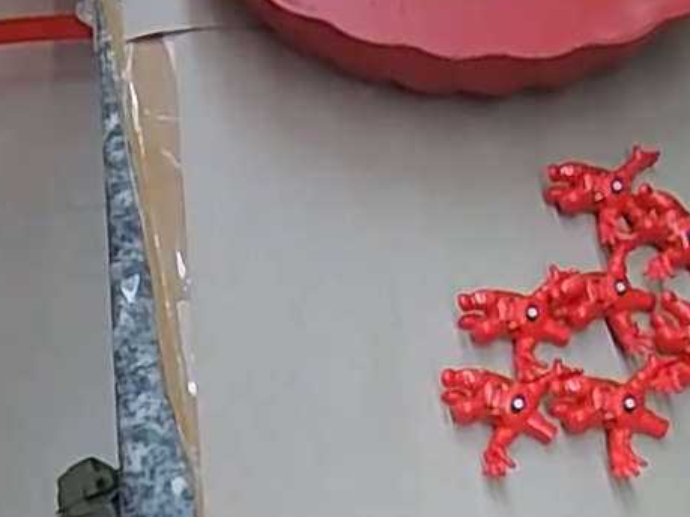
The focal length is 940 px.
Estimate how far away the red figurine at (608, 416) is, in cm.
32.0
